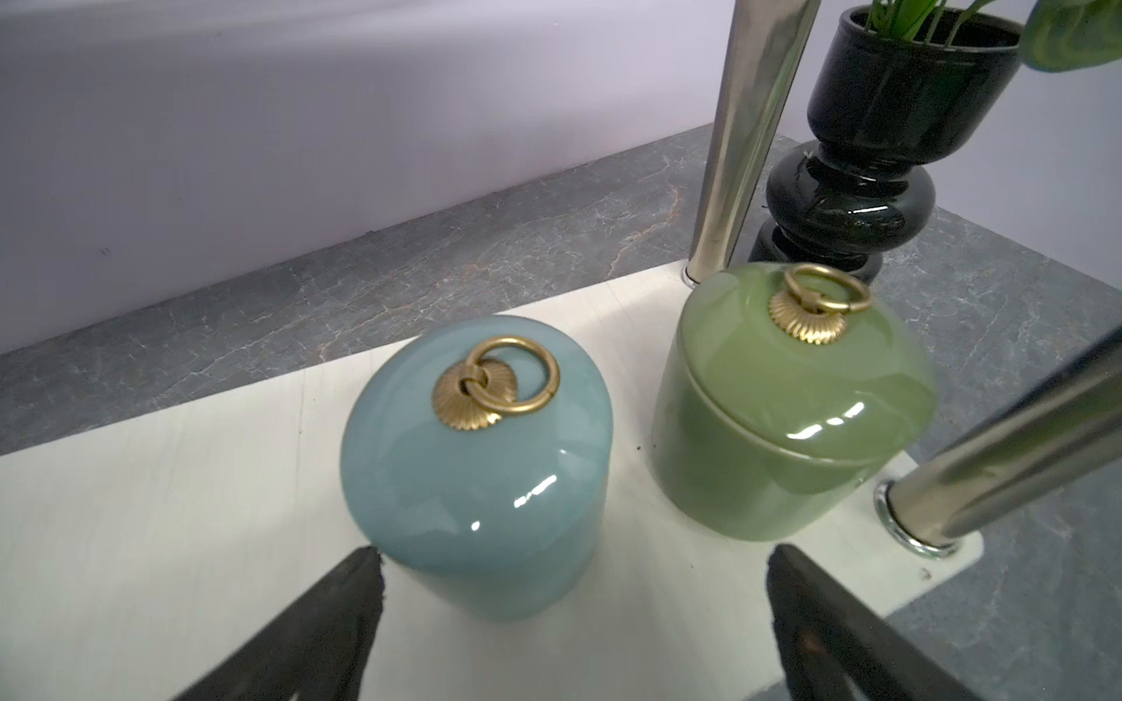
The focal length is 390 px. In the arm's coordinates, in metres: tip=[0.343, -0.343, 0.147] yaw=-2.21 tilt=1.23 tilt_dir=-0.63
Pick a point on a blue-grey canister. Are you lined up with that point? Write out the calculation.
Blue-grey canister: at (474, 479)
Spot straight below the gripper: (569, 627)
Gap right in the picture ≈ -0.022 m
Gap up in the picture ≈ 0.014 m
Picture right, in the arm's axes = (cos(yaw), sin(yaw)) = (cos(-2.21), sin(-2.21)) = (-0.597, -0.803)
Picture up, in the arm's axes = (-sin(yaw), cos(yaw)) = (0.803, -0.597)
Move = gap right × picture right + gap up × picture up = -0.022 × (-0.597, -0.803) + 0.014 × (0.803, -0.597) = (0.024, 0.009) m
Target = tip + move = (0.343, -0.343) + (0.024, 0.009) = (0.367, -0.334) m
Length of the move = √(0.024² + 0.009²) = 0.026 m
Lined up (within 0.02 m)? 0.026 ≥ 0.02, so no
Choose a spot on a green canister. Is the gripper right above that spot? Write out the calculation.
Green canister: at (783, 419)
Spot straight below the gripper: (569, 627)
Gap right in the picture ≈ 0.060 m
Gap up in the picture ≈ 0.032 m
Picture right, in the arm's axes = (cos(yaw), sin(yaw)) = (cos(-2.21), sin(-2.21)) = (-0.597, -0.803)
Picture up, in the arm's axes = (-sin(yaw), cos(yaw)) = (0.803, -0.597)
Move = gap right × picture right + gap up × picture up = 0.060 × (-0.597, -0.803) + 0.032 × (0.803, -0.597) = (-0.010, -0.067) m
Target = tip + move = (0.343, -0.343) + (-0.010, -0.067) = (0.333, -0.410) m
Length of the move = √((-0.010)² + (-0.067)²) = 0.068 m
Lined up (within 0.02 m)? 0.068 ≥ 0.02, so no
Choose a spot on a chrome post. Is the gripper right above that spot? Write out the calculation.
Chrome post: at (747, 139)
Spot straight below the gripper: (569, 627)
Gap right in the picture ≈ 0.090 m
Gap up in the picture ≈ 0.175 m
Picture right, in the arm's axes = (cos(yaw), sin(yaw)) = (cos(-2.21), sin(-2.21)) = (-0.597, -0.803)
Picture up, in the arm's axes = (-sin(yaw), cos(yaw)) = (0.803, -0.597)
Move = gap right × picture right + gap up × picture up = 0.090 × (-0.597, -0.803) + 0.175 × (0.803, -0.597) = (0.087, -0.177) m
Target = tip + move = (0.343, -0.343) + (0.087, -0.177) = (0.430, -0.520) m
Length of the move = √(0.087² + (-0.177)²) = 0.197 m
Lined up (within 0.02 m)? 0.197 ≥ 0.02, so no
